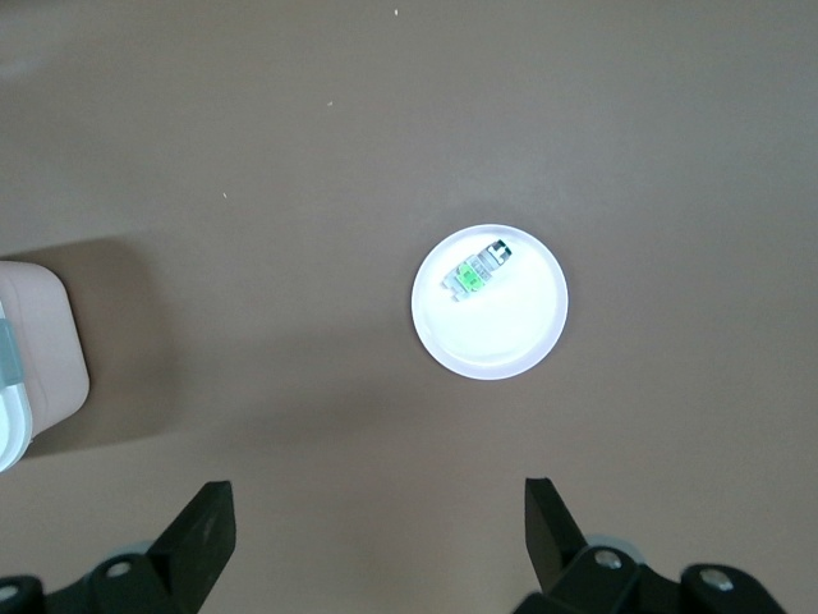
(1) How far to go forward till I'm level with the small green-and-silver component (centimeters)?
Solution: 41.4
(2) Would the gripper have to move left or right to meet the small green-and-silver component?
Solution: right
